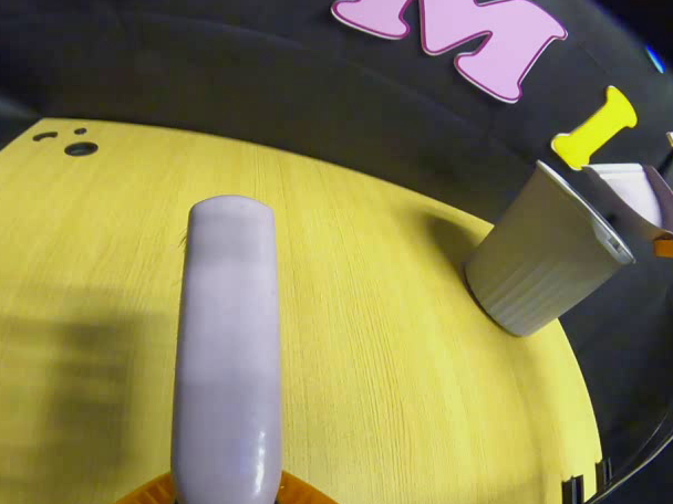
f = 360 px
Is it the case that the pale lilac broom seen at column 228, row 350 lies farther from the camera than the yellow wooden desktop seen at column 400, row 373?
1: No
2: Yes
Answer: 1
Give the depth of the spot at pixel column 155, row 286 relative to the camera.
1: 60 centimetres
2: 121 centimetres
3: 30 centimetres
Answer: 3
Less than 70 centimetres between the lens and the spot at pixel column 142, row 244?
1: No
2: Yes
Answer: 2
the depth at the spot at pixel column 493, row 276?
1: 53 centimetres
2: 77 centimetres
Answer: 1
